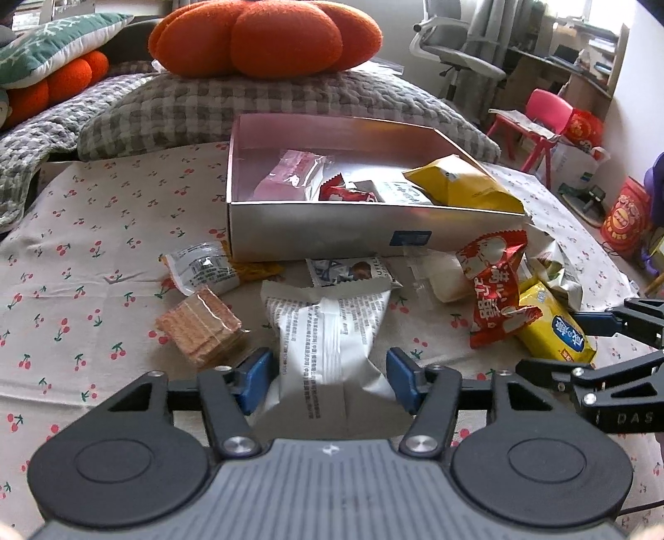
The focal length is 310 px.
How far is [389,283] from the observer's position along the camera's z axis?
18.3cm

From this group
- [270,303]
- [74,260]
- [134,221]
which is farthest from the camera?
[134,221]

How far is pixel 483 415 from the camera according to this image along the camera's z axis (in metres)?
0.149

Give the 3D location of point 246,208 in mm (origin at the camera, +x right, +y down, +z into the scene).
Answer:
(-48, -43, 172)

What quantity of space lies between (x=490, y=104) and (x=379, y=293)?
2.323 m

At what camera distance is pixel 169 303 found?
0.182 m

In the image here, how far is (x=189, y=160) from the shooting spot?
303mm

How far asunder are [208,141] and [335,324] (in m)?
0.308

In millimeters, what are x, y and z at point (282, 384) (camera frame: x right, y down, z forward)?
(-20, 45, 131)

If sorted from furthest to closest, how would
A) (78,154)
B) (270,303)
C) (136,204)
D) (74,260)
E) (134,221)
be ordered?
(78,154), (136,204), (134,221), (74,260), (270,303)

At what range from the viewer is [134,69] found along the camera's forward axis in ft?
1.675

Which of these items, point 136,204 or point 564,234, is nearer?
point 136,204

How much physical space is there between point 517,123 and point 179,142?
1475mm

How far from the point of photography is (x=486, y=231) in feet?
0.750

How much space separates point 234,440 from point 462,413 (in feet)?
0.442

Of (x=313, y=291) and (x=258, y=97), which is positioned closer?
(x=313, y=291)

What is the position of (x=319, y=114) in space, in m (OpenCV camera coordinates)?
(-0.012, -0.214, 0.355)

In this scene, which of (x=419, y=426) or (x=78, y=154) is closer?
(x=419, y=426)

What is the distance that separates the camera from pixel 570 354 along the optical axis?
0.524ft

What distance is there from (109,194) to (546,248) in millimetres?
427

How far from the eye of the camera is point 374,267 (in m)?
0.200

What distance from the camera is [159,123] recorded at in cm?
30.1

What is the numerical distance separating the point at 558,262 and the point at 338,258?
18.0cm
